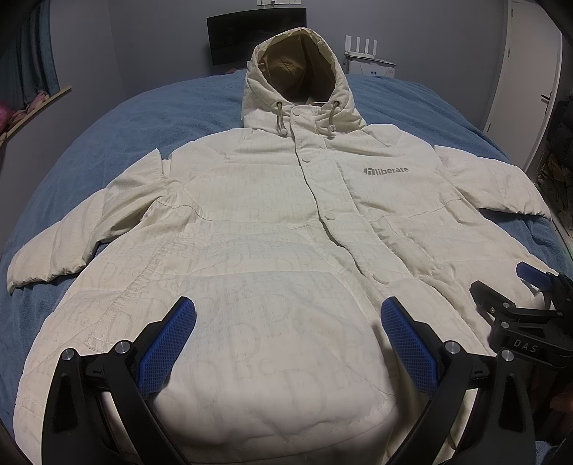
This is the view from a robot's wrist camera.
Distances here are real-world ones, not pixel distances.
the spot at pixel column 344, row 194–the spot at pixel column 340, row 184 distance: 25 mm
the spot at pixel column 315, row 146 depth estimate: 423 mm
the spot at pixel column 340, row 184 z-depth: 355 mm
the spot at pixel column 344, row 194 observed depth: 339 mm
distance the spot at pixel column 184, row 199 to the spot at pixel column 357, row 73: 1683 mm
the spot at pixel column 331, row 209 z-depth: 314 mm
